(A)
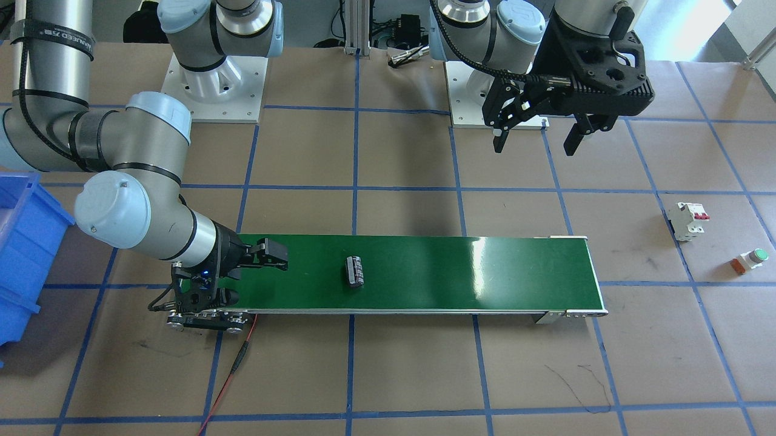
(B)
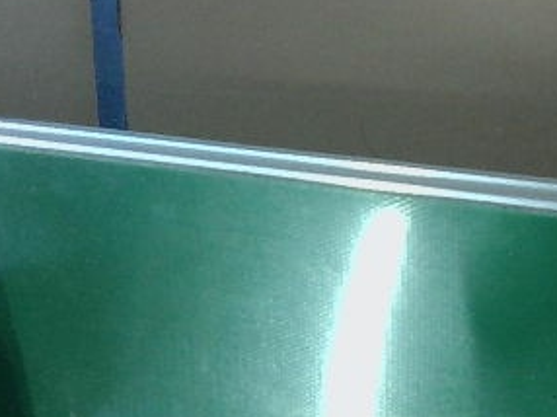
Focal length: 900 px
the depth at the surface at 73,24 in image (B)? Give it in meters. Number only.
0.284
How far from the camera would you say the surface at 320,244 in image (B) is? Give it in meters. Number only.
0.180
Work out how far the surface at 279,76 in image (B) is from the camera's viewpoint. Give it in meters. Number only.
0.255
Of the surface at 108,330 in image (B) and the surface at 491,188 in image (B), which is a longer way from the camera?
surface at 108,330 in image (B)
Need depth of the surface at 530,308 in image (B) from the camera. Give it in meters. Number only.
0.161
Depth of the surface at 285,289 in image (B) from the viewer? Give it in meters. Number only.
0.186
